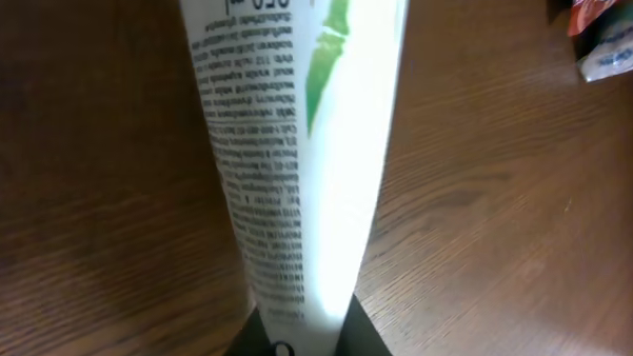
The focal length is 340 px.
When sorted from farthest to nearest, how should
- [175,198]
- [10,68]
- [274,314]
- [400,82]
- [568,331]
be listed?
[568,331] → [400,82] → [175,198] → [10,68] → [274,314]

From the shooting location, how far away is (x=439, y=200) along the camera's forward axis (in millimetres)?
208

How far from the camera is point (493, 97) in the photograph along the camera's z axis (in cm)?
23.6

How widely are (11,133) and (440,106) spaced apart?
0.196 m

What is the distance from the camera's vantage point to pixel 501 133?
0.245 m

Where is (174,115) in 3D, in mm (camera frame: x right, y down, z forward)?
(-49, -22, 117)

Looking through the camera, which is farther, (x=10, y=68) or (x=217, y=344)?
(x=217, y=344)

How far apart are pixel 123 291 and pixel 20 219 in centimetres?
3.7

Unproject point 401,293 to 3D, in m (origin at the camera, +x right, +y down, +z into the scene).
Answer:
(0.048, 0.065, 0.192)

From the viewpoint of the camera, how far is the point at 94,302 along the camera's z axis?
0.106 metres

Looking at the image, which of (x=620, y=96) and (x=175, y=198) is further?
(x=620, y=96)

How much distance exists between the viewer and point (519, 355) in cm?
28.4

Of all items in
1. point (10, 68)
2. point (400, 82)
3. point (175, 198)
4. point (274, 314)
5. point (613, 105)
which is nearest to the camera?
point (274, 314)

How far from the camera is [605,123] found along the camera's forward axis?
36.7 centimetres

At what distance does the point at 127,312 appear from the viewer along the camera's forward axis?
0.112m

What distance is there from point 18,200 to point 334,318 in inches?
3.74

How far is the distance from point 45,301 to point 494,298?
0.267 m

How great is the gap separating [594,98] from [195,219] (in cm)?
40.1

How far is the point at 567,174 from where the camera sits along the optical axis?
1.042ft

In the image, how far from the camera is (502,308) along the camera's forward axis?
261 mm

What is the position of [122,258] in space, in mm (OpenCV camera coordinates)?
(-64, 27, 110)

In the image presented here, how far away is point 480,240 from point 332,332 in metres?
0.203
